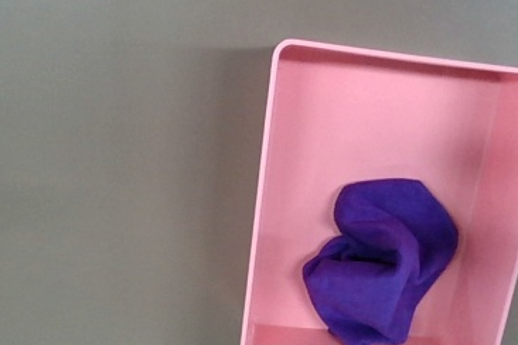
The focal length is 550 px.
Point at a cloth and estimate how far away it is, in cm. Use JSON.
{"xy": [368, 280], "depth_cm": 53.5}
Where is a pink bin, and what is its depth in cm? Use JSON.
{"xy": [353, 113], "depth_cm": 54.8}
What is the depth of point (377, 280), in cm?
53.2
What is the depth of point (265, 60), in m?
0.528
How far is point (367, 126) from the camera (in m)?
0.552
